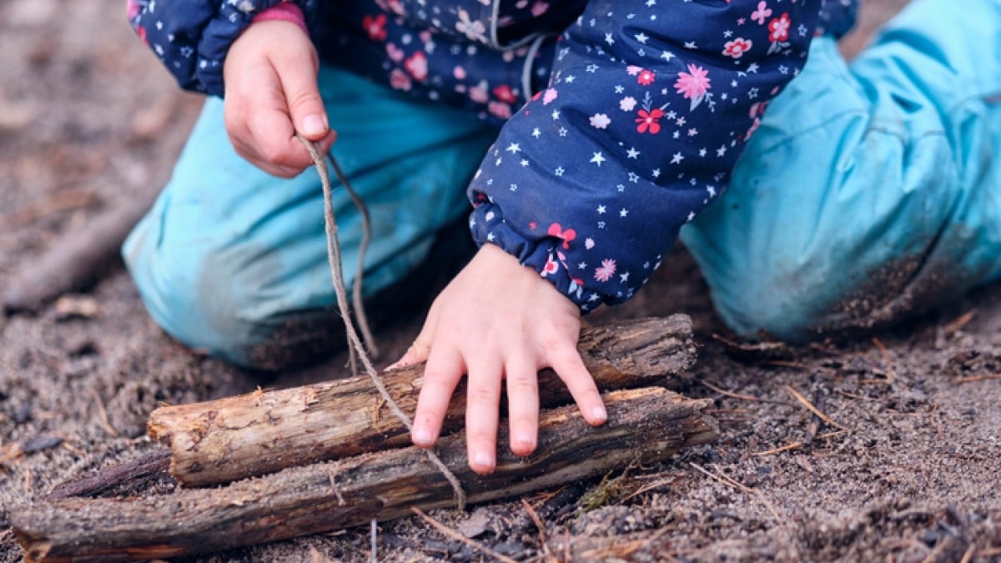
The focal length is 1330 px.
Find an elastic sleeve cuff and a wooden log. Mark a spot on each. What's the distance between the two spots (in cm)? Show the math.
Elastic sleeve cuff: pixel (534, 254), depth ~ 71.9 cm
Wooden log: pixel (367, 414), depth ~ 68.2 cm
Gap across the image ~ 12.0 cm
Depth gap = 71.9 - 68.2 = 3.7 cm
Total distance = sqrt(gap across the image**2 + depth gap**2) = sqrt(12.0**2 + 3.7**2) = 12.6 cm
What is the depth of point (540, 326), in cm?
70.9
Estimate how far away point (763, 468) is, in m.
0.705
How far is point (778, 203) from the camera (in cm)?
87.0
